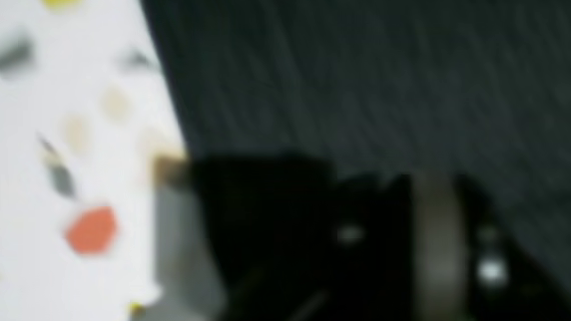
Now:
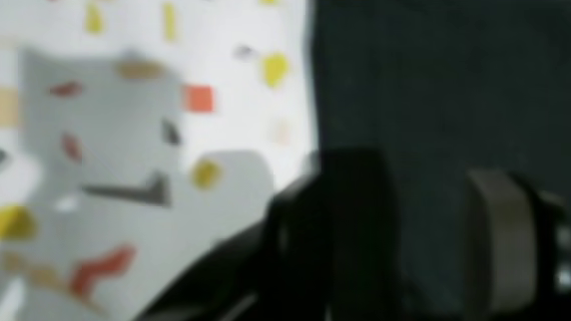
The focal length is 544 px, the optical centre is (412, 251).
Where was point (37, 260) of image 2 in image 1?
out of view
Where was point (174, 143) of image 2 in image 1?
out of view
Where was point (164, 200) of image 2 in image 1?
out of view
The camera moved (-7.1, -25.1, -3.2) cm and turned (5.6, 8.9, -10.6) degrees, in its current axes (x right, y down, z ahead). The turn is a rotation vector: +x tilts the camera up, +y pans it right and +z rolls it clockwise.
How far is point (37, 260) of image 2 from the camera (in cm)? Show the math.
In image 1: out of view, so can't triangulate
Depth by eye ≈ 15.2 cm
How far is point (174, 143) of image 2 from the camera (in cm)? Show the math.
In image 1: out of view, so can't triangulate
Depth by eye ≈ 16.3 cm
